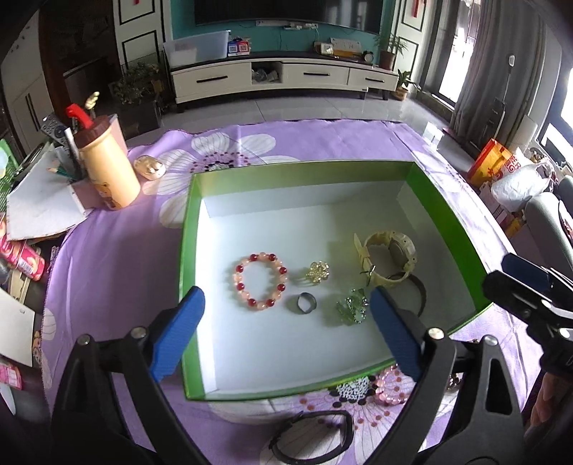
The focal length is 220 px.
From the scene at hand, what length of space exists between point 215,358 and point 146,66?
6.456ft

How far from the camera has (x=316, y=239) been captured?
25.9 cm

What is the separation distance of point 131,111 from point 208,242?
159.5 centimetres

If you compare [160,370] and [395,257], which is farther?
[395,257]

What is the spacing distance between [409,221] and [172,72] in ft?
5.739

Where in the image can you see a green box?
[188, 229]

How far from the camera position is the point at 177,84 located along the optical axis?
1.249m

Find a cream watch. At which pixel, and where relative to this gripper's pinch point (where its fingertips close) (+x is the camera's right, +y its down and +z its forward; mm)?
[389,259], offset (123, 5, 112)

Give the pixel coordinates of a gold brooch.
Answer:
(317, 273)

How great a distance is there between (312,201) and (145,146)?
1.233 feet

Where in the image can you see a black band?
(312, 438)

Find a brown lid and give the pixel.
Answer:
(94, 131)

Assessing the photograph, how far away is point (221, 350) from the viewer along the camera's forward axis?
0.176 meters

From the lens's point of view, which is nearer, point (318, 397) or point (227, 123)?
point (318, 397)

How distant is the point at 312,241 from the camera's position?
257mm

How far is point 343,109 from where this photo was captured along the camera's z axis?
1601 millimetres

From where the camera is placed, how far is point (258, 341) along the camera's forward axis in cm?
18.5

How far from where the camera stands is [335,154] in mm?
376

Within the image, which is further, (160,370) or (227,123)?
(227,123)

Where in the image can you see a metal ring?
(305, 303)

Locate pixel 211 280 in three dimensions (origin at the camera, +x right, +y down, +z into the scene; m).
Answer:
(-0.080, 0.058, 0.219)

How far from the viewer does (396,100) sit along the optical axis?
78.67 inches

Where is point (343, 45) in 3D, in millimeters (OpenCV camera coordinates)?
(544, -1739, 1519)
